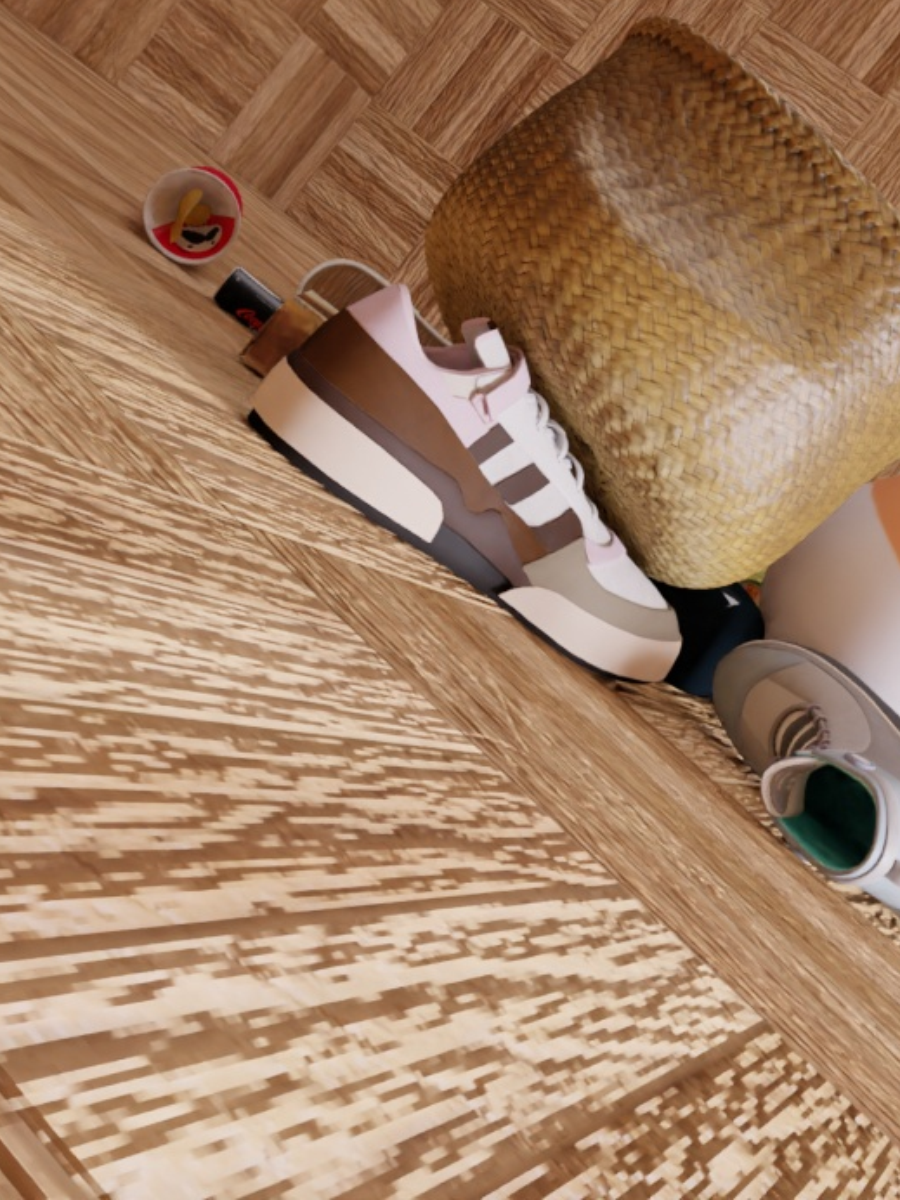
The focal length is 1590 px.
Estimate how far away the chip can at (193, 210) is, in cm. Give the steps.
Edges: (142, 213), (243, 213)
Real span parallel to the image plane ≈ 8.1 cm
Apparent span = 243 - 142 = 101 px
Distance = focal length × real span / apparent span = 1590 × 8.1 / 101 = 127.5 cm
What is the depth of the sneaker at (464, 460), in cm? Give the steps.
Edges: (270, 369), (680, 651)
Real span parallel to the image plane ≈ 27.4 cm
Apparent span = √((680 - 270)² + (651 - 369)²) = 498 px
Distance = focal length × real span / apparent span = 1590 × 27.4 / 498 = 87.5 cm
